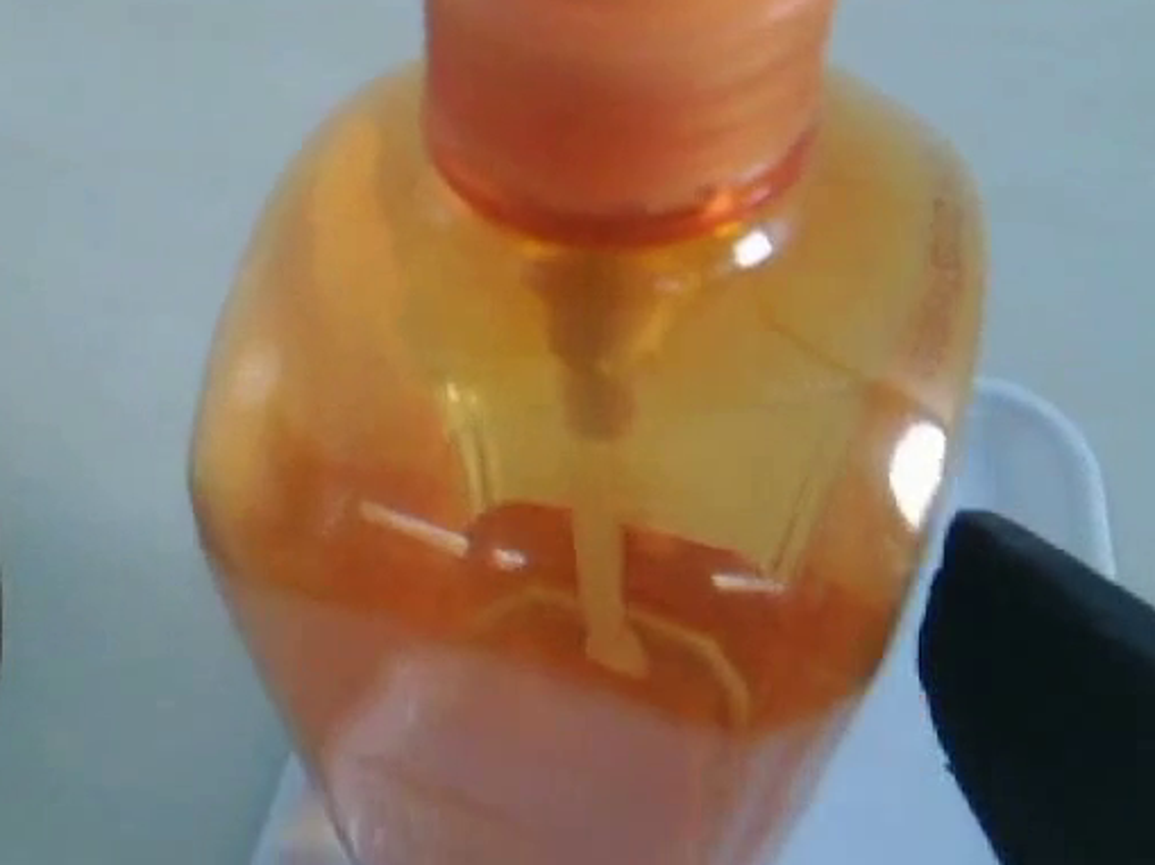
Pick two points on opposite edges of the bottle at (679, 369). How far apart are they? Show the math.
True size ≈ 24.7 cm
Edges: (259, 227), (949, 461)
Size in pixels = √((949 − 259)² + (461 − 227)²) = 729 px
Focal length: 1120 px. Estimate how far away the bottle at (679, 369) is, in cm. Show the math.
Depth = focal length × true size ÷ size in pixels = 1120 × 24.7 ÷ 729 = 37.9 cm
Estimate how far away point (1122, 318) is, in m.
0.369
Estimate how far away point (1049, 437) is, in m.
0.335
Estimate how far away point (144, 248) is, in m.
0.415
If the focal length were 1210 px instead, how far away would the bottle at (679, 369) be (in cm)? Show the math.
Depth = focal length × true size ÷ size in pixels = 1210 × 24.7 ÷ 729 = 41.0 cm
